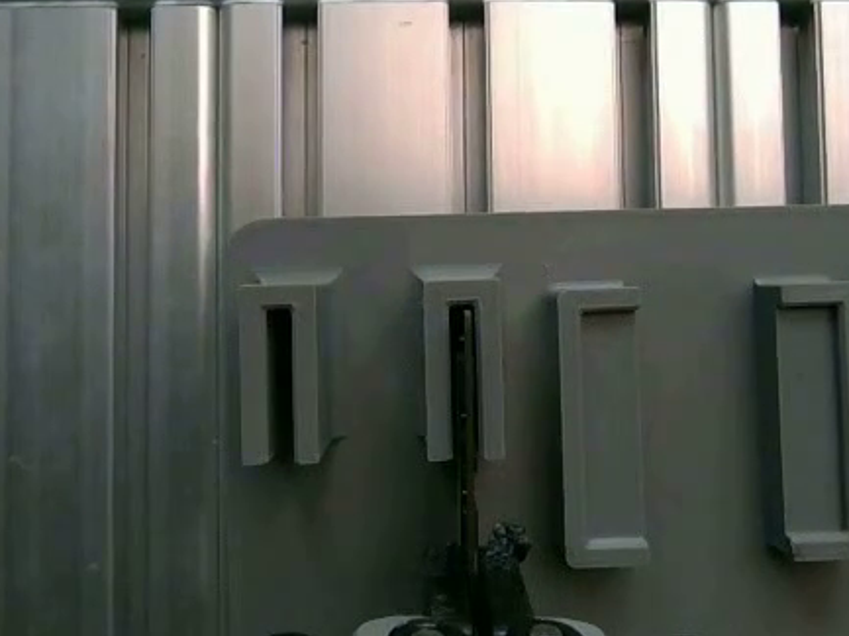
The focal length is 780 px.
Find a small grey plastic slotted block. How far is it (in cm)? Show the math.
Position in the image: (810, 318)
Edge pixels: (806, 280), (821, 560)
Apparent size = sqrt((821 - 806)^2 + (560 - 280)^2) = 280 px
Actual size: about 5.9 cm
Depth = focal length * actual size / apparent size = 780 * 5.9 / 280 = 16.4 cm
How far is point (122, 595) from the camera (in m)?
0.18
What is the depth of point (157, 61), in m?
0.18
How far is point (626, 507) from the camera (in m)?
0.17
